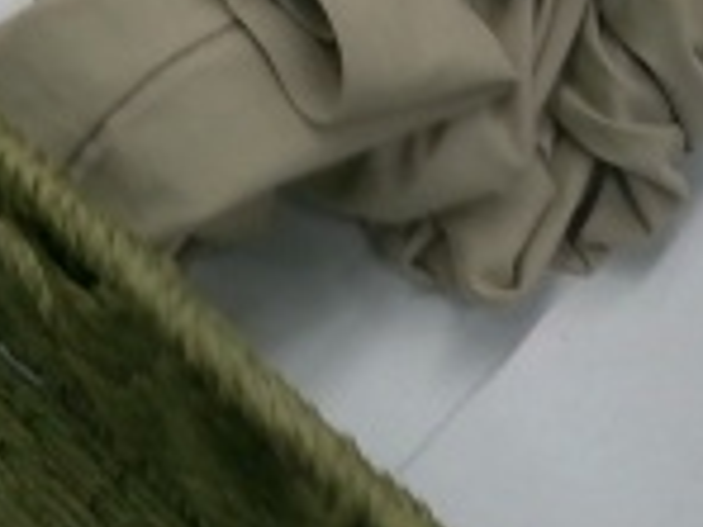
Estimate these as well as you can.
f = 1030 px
[request] what is distance of pixel (197, 310) to the camera
[millimetres] Answer in JSON.
[reply] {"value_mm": 125}
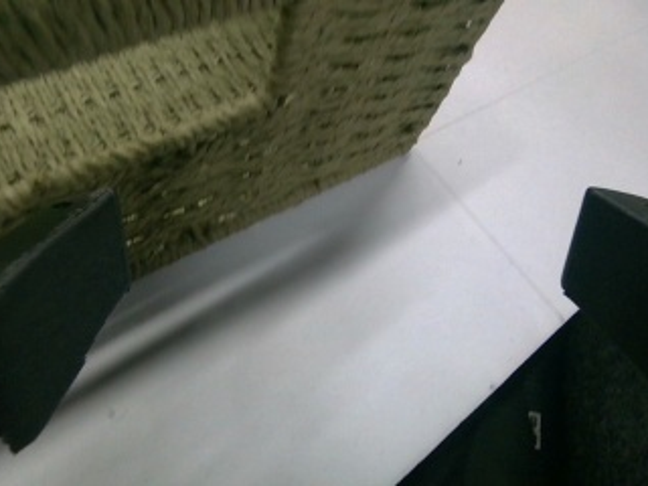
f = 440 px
[request] what is distance of pixel (586, 90) to the camera
[millimetres] Answer in JSON.
[reply] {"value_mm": 277}
